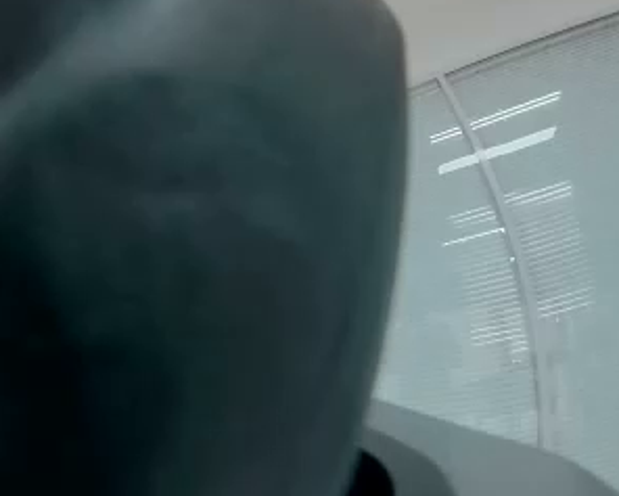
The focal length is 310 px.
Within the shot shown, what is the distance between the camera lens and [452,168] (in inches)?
61.18

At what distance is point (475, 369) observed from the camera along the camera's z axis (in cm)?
132.7

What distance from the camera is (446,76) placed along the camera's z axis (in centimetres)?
165.6

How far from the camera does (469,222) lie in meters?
1.477

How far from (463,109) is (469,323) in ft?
3.355

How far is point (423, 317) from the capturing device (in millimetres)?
1457

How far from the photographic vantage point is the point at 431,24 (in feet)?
5.749

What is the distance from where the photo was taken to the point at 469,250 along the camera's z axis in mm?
1454

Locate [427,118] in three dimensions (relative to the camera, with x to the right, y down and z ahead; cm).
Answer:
(64.6, -65.9, 165.4)

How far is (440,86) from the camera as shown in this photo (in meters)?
1.660

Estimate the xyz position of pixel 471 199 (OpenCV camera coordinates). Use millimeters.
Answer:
(757, -211, 1494)
